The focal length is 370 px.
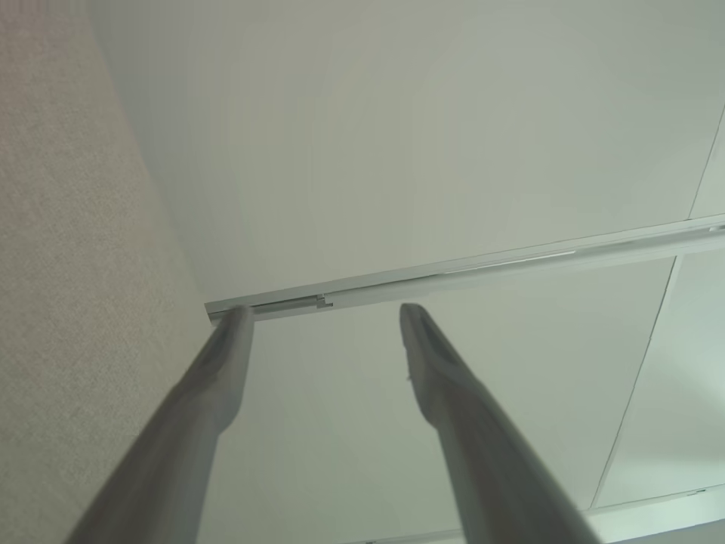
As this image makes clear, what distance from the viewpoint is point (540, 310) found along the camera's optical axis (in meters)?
0.82

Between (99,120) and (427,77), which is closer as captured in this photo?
(99,120)

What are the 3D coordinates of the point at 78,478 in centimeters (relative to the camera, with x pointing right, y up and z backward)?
(-14.6, -10.7, -17.8)

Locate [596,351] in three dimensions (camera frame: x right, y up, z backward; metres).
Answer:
(0.533, -0.182, -0.891)

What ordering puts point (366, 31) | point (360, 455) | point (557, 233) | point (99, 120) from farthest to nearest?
point (360, 455) → point (557, 233) → point (366, 31) → point (99, 120)

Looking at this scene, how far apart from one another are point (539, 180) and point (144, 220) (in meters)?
0.62

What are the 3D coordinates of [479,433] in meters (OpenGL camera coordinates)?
(0.020, -0.028, -0.068)

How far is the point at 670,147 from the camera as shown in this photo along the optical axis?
65.9 centimetres

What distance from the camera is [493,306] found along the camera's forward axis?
2.622 ft

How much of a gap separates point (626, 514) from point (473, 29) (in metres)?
1.58

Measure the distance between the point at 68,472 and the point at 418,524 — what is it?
1.24 metres

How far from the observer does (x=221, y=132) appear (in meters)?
0.56

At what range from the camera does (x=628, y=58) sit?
1.894 ft

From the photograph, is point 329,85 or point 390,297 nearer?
point 329,85

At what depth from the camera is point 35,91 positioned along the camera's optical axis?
0.19m

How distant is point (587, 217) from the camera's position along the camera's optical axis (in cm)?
71.6

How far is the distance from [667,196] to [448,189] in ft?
1.36

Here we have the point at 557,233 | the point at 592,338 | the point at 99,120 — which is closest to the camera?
the point at 99,120

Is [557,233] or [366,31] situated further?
[557,233]

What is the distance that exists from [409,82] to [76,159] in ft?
1.56

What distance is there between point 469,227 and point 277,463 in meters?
0.77

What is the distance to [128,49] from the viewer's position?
48.5 cm

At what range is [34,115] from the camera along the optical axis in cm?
18.7
